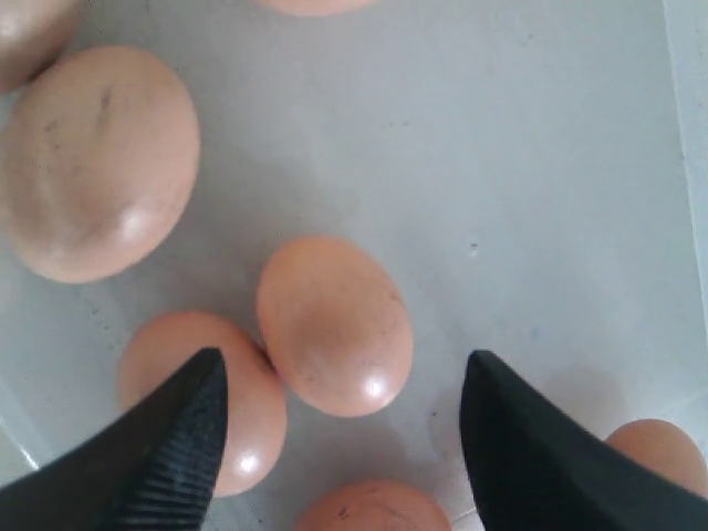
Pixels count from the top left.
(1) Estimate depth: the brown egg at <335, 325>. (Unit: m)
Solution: 0.138
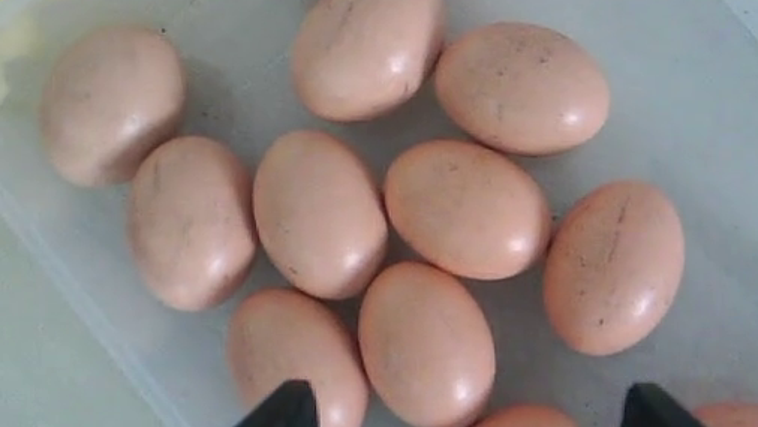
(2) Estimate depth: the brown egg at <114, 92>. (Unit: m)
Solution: 0.257
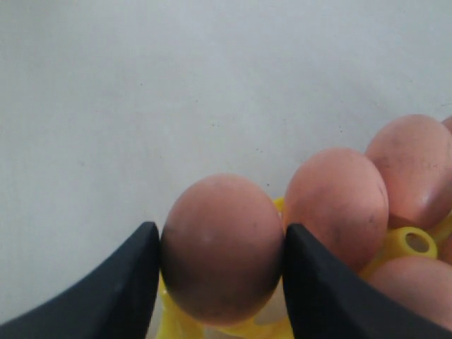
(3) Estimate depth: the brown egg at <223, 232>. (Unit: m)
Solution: 0.100
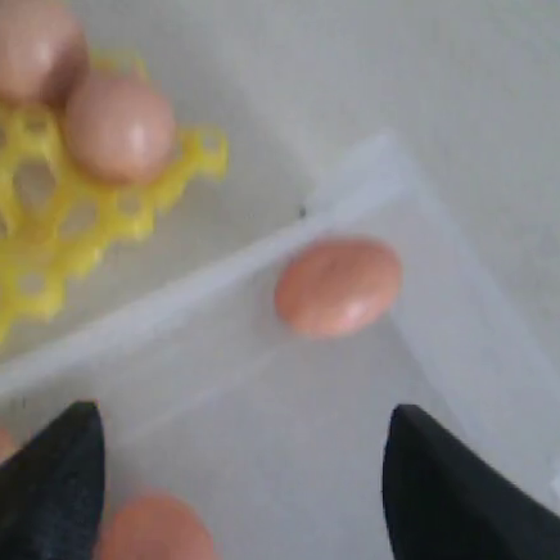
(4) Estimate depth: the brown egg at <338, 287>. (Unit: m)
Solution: 0.252
